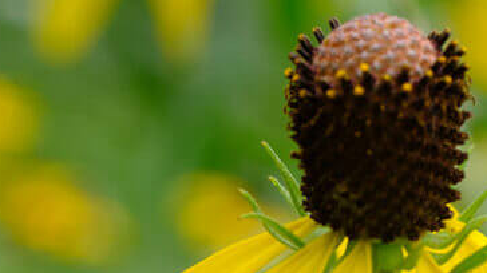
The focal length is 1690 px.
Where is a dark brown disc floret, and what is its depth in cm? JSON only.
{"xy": [377, 126], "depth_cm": 15.6}
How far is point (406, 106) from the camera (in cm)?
15.7
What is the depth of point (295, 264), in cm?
14.8
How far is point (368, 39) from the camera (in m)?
0.158
